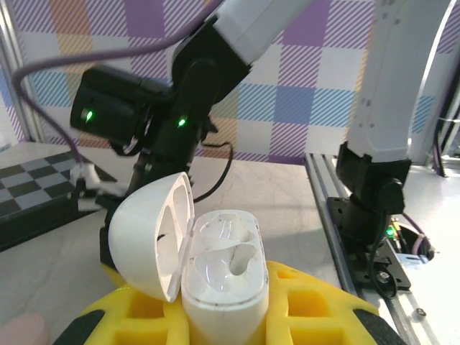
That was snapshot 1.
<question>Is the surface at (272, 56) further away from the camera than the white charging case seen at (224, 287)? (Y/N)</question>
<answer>Y</answer>
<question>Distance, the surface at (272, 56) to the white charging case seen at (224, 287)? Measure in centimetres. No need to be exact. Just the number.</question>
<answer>64</answer>
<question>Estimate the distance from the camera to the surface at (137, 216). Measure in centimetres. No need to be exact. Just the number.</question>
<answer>6</answer>
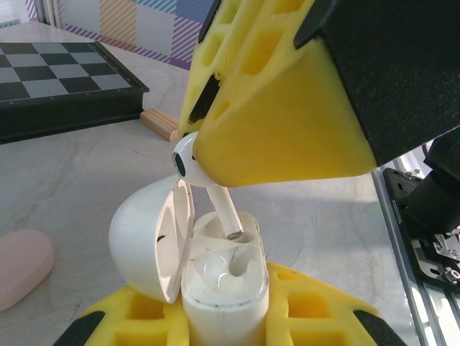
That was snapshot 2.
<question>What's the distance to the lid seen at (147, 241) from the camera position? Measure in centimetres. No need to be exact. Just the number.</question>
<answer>6</answer>
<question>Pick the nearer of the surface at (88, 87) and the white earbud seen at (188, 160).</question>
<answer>white earbud seen at (188, 160)</answer>
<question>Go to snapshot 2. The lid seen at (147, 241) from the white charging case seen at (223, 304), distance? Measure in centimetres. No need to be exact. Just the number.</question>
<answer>2</answer>
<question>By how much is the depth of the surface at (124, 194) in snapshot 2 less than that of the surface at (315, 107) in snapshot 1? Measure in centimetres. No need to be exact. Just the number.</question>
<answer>37</answer>
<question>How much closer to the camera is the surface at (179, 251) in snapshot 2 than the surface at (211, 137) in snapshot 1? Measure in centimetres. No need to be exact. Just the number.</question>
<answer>66</answer>
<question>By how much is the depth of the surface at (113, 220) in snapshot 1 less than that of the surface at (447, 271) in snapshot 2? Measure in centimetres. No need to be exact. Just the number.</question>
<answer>24</answer>
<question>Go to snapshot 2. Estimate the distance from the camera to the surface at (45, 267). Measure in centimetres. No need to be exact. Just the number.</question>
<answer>21</answer>
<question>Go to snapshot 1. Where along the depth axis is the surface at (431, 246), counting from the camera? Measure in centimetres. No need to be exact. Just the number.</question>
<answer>42</answer>
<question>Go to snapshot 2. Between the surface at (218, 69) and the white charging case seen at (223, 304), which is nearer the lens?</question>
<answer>white charging case seen at (223, 304)</answer>
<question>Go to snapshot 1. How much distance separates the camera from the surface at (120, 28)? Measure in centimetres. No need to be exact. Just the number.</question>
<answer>64</answer>
